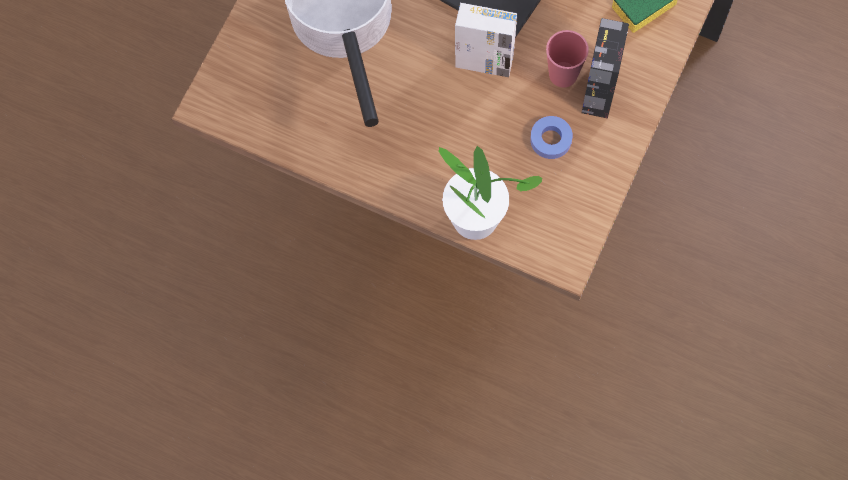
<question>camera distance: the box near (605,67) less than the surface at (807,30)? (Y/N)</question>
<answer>Y</answer>
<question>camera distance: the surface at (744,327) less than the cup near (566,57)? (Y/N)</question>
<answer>N</answer>
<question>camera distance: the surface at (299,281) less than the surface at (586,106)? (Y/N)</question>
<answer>N</answer>
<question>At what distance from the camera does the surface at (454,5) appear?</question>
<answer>That's 8 feet.</answer>
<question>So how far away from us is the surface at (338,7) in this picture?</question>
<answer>Depth: 8 feet.</answer>
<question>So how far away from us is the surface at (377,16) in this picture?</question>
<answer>8 feet from the camera.</answer>
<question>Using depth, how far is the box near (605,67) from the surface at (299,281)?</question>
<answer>It's about 4 feet.</answer>
